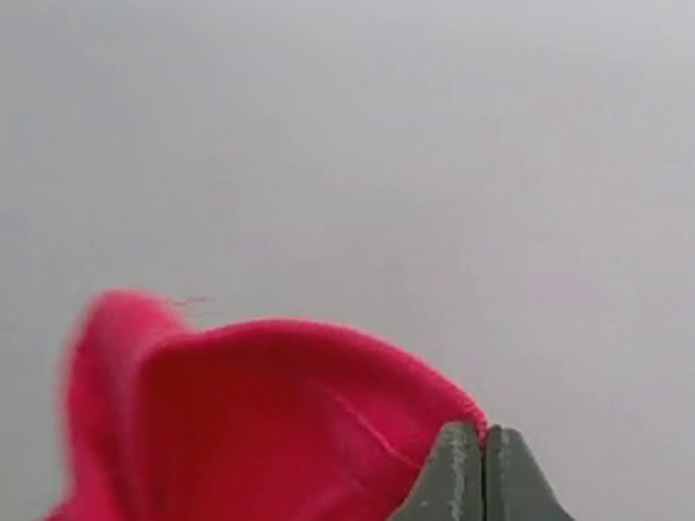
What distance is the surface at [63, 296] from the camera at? 60.4 cm
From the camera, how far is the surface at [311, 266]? 52.6 cm
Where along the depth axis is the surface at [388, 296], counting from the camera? 51.3 cm
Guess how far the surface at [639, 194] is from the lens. 43.9 cm
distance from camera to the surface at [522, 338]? 49.1 cm
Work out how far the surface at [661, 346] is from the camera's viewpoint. 46.1 cm
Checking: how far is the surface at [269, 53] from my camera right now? 49.1 cm
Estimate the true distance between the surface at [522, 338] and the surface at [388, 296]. 7.4 cm
